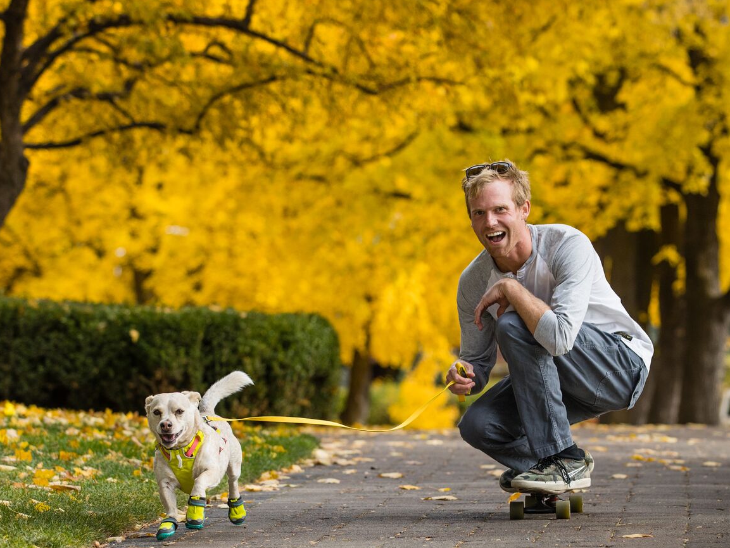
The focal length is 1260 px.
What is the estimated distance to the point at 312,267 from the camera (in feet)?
71.7

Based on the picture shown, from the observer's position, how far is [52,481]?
6929 millimetres

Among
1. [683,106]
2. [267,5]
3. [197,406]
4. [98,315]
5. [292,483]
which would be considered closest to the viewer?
[197,406]

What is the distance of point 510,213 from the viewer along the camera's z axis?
5.61 meters

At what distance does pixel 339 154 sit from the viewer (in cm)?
1968

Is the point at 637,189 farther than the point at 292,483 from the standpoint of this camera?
Yes

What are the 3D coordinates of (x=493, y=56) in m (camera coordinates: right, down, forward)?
(1.42, -2.40, 13.81)

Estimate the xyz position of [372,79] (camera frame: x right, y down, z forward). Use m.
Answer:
(0.08, -2.16, 13.94)

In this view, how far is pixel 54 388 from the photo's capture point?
40.7 feet

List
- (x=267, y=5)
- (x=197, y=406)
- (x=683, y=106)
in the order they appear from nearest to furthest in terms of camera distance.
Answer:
(x=197, y=406)
(x=267, y=5)
(x=683, y=106)

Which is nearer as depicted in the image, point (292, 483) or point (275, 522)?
point (275, 522)

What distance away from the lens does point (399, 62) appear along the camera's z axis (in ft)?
46.7

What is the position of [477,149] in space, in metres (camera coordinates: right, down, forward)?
(1.69, -1.87, 18.76)

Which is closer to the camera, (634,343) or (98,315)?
(634,343)

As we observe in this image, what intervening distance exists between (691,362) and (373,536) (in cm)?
1572

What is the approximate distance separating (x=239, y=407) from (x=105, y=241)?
12.4 metres

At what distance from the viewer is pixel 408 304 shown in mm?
23874

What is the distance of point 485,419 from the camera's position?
5877 millimetres

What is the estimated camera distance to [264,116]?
15.0 m

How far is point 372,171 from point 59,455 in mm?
11984

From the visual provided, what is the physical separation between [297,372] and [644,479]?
5399 millimetres

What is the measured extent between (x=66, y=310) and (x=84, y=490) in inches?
228

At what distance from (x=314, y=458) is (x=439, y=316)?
16336 mm
